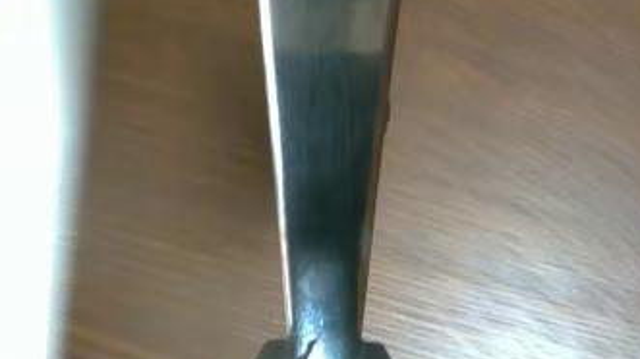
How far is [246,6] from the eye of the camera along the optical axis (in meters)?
0.154

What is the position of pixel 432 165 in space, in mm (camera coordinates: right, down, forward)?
(29, -4, 165)

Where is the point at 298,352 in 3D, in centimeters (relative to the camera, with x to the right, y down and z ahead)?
(-0.3, 2.5, 9.2)

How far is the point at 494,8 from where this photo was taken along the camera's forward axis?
14.7cm

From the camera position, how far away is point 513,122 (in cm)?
15.8

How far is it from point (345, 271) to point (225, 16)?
0.302 feet

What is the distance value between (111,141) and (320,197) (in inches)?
4.33

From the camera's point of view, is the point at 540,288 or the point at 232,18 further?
the point at 540,288

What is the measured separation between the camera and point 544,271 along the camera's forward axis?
6.83 inches

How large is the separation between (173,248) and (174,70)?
0.054 m

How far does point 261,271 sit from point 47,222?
0.066 m

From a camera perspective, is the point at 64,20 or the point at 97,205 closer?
the point at 64,20

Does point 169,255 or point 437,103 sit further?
point 169,255

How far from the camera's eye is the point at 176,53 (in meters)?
0.161

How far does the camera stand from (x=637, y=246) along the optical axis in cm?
16.7

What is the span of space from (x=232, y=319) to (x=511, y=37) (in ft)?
0.374

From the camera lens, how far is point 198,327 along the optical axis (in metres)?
0.195

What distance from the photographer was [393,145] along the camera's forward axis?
16.4 cm

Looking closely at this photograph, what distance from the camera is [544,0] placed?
145 millimetres

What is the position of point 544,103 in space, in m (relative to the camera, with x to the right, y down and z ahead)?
(0.056, -0.019, 0.155)

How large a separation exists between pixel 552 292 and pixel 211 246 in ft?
0.317
